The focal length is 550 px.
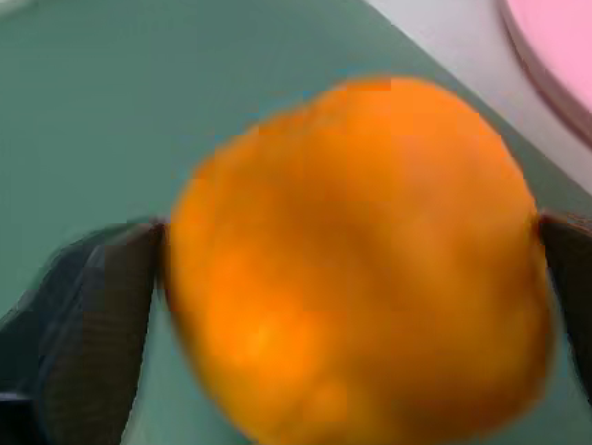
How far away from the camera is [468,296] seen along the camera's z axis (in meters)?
0.08

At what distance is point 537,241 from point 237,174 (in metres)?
0.05

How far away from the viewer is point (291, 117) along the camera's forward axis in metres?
0.09

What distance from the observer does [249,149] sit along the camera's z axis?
0.09 metres

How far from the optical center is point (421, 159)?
0.263 feet

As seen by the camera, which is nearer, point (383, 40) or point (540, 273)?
point (540, 273)

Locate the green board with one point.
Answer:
(29, 146)

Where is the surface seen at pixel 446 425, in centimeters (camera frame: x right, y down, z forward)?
(2.1, 2.8, 7.7)

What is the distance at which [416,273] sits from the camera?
7.4cm

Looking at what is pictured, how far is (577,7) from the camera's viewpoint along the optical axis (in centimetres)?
19.1

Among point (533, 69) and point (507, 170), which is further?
point (533, 69)

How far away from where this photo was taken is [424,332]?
7.4 cm

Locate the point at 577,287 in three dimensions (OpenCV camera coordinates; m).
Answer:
(0.043, 0.010, 0.084)

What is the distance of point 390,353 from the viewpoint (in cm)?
7.4

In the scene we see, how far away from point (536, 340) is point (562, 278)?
1.2 cm
